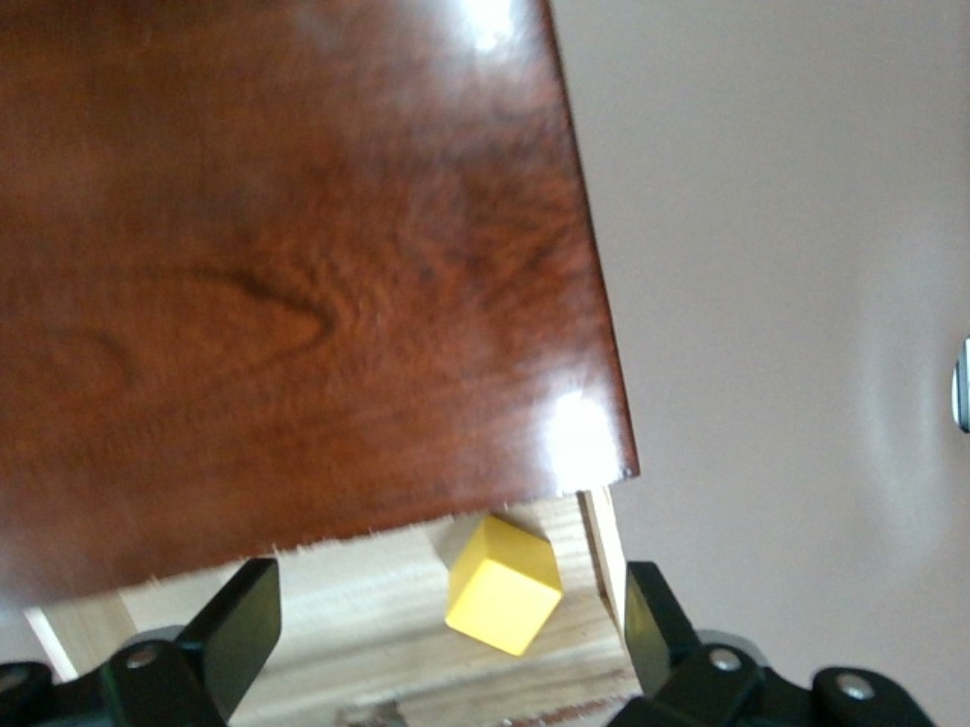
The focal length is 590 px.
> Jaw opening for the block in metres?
0.065m
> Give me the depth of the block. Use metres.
0.322m
